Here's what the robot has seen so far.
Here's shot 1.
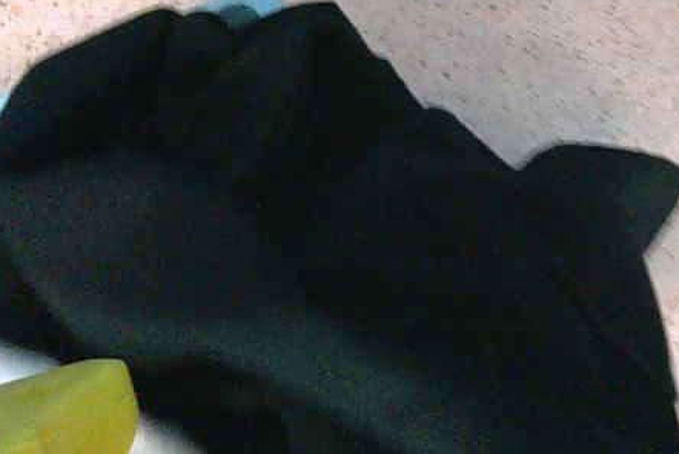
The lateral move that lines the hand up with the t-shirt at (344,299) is 0.014 m left.
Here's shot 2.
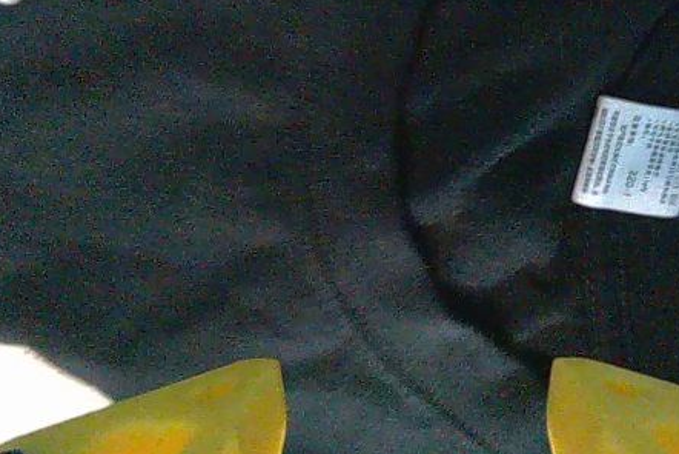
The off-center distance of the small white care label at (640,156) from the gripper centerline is 0.057 m right.
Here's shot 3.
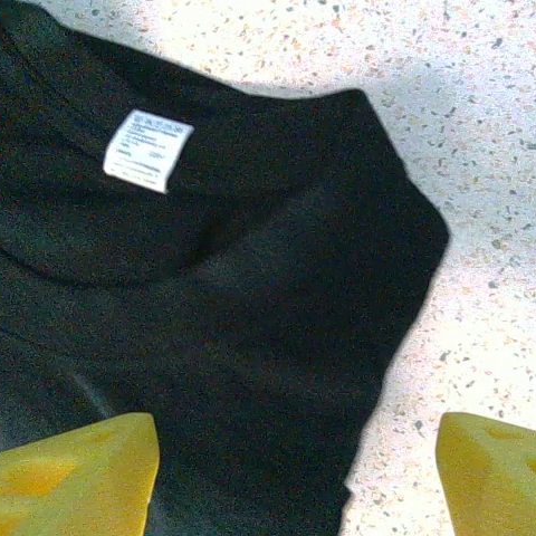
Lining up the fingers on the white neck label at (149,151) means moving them 0.058 m left and 0.039 m up.
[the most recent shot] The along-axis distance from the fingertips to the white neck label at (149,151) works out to 0.107 m.
